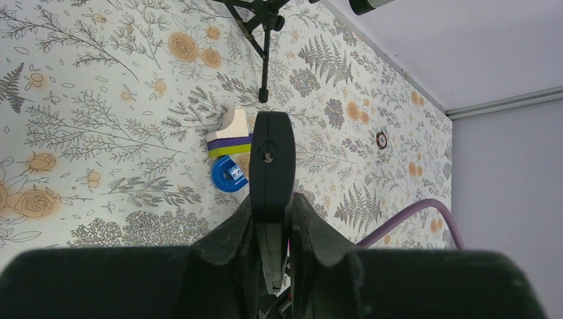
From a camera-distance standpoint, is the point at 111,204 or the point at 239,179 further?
the point at 239,179

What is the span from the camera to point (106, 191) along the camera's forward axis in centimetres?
30.5

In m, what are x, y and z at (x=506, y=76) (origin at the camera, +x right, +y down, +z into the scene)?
(0.583, -0.224, 0.736)

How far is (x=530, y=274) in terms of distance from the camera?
702 millimetres

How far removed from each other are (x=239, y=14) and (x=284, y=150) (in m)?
0.409

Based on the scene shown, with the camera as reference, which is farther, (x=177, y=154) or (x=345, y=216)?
(x=345, y=216)

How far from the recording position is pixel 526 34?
600 millimetres

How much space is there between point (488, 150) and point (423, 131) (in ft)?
0.791

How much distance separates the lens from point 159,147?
344 millimetres

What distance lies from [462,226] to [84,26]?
98.8 centimetres

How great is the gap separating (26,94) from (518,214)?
1020 millimetres

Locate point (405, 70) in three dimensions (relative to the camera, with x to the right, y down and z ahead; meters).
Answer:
(0.335, -0.253, 0.777)

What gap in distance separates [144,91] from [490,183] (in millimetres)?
923

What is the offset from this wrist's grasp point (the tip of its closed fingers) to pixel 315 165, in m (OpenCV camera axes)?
(0.061, -0.013, 0.362)

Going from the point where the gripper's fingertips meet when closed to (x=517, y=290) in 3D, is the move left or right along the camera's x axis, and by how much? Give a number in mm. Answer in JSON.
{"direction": "right", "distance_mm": 28}

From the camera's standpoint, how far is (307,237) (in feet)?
0.278

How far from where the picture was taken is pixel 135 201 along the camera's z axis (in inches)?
12.68

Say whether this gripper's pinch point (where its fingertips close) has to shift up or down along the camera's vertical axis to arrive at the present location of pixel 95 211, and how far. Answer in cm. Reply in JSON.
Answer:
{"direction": "down", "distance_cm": 3.3}

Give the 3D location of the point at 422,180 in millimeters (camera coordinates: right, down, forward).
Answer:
(374, 48, 761)

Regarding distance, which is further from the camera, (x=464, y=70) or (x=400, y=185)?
(x=464, y=70)

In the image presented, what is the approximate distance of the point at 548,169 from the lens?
2.406ft

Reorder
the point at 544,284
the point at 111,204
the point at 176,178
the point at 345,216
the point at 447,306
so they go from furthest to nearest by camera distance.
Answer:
the point at 544,284 > the point at 345,216 > the point at 176,178 > the point at 111,204 > the point at 447,306

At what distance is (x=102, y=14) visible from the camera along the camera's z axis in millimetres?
320

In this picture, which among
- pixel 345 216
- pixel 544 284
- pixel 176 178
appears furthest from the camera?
pixel 544 284

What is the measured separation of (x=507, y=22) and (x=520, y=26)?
0.031 metres

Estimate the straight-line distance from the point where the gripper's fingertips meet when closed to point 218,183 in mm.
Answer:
244

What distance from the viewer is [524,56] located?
0.658m
